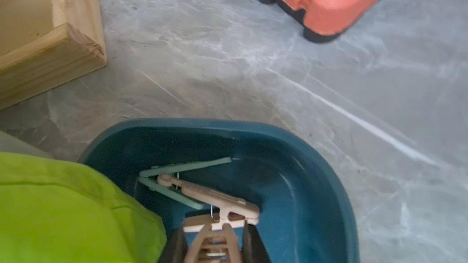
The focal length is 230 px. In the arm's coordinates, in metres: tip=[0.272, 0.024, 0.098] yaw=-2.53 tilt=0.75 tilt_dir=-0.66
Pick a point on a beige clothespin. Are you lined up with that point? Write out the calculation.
Beige clothespin: pixel (212, 260)
Spot straight below the gripper: (215, 243)
Gap right in the image ≈ 0.001 m
Gap up in the image ≈ -0.004 m
Image right, in the arm's axes = (cos(yaw), sin(yaw)) = (cos(-2.53), sin(-2.53)) = (-0.819, -0.574)
Image up, in the arm's axes = (-sin(yaw), cos(yaw)) = (0.574, -0.819)
Move = gap right × image right + gap up × image up = 0.001 × (-0.819, -0.574) + (-0.004) × (0.574, -0.819) = (-0.003, 0.003) m
Goal = tip + move = (0.272, 0.024) + (-0.003, 0.003) = (0.269, 0.027) m
Length of the move = √((-0.003)² + 0.003²) = 0.004 m
Lined up (within 0.02 m)? 0.004 < 0.02, so yes
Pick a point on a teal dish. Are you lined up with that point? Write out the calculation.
Teal dish: pixel (318, 191)
Spot straight below the gripper: (215, 243)
Gap right in the image ≈ 0.051 m
Gap up in the image ≈ 0.018 m
Image right, in the arm's axes = (cos(yaw), sin(yaw)) = (cos(-2.53), sin(-2.53)) = (-0.819, -0.574)
Image up, in the arm's axes = (-sin(yaw), cos(yaw)) = (0.574, -0.819)
Move = gap right × image right + gap up × image up = 0.051 × (-0.819, -0.574) + 0.018 × (0.574, -0.819) = (-0.031, -0.044) m
Goal = tip + move = (0.272, 0.024) + (-0.031, -0.044) = (0.241, -0.020) m
Length of the move = √((-0.031)² + (-0.044)²) = 0.054 m
Lined up (within 0.02 m)? 0.054 ≥ 0.02, so no
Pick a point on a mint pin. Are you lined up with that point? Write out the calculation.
Mint pin: pixel (172, 169)
Spot straight below the gripper: (215, 243)
Gap right in the image ≈ -0.052 m
Gap up in the image ≈ 0.029 m
Image right, in the arm's axes = (cos(yaw), sin(yaw)) = (cos(-2.53), sin(-2.53)) = (-0.819, -0.574)
Image up, in the arm's axes = (-sin(yaw), cos(yaw)) = (0.574, -0.819)
Move = gap right × image right + gap up × image up = -0.052 × (-0.819, -0.574) + 0.029 × (0.574, -0.819) = (0.059, 0.006) m
Goal = tip + move = (0.272, 0.024) + (0.059, 0.006) = (0.331, 0.030) m
Length of the move = √(0.059² + 0.006²) = 0.059 m
Lined up (within 0.02 m)? 0.059 ≥ 0.02, so no
